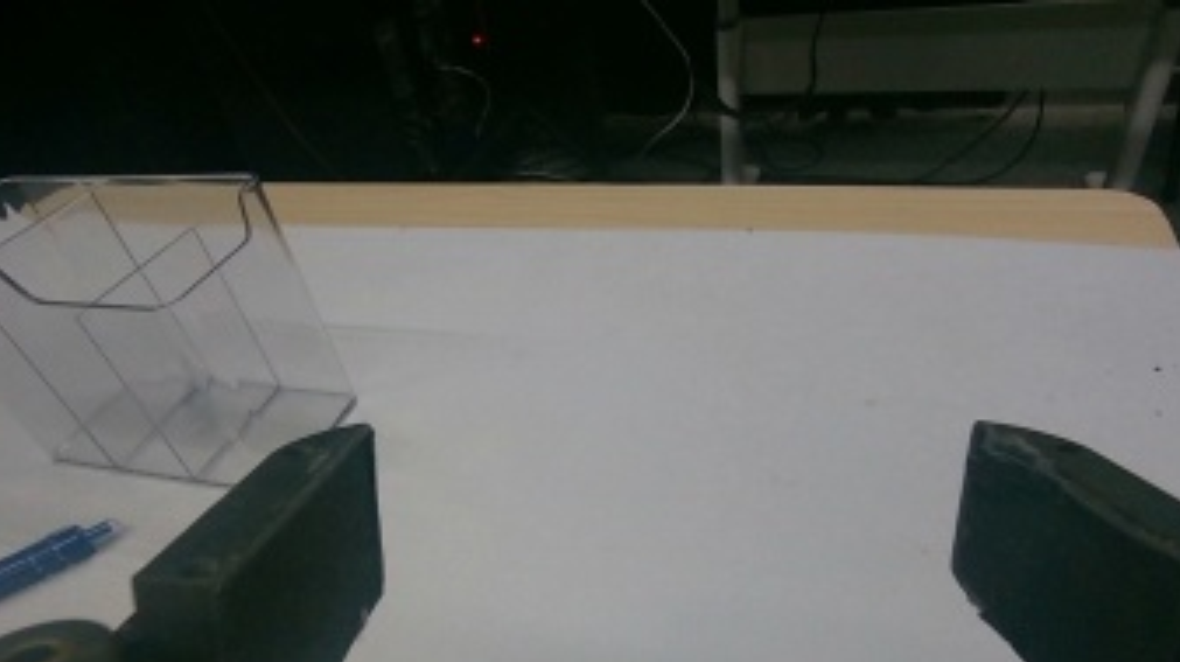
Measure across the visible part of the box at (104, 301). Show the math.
Actual size: about 13.0 cm
Edges: (43, 178), (195, 482)
Apparent size = sqrt((195 - 43)^2 + (482 - 178)^2) = 340 px
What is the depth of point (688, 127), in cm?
189.3
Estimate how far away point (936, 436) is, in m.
0.263
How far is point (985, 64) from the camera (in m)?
1.403
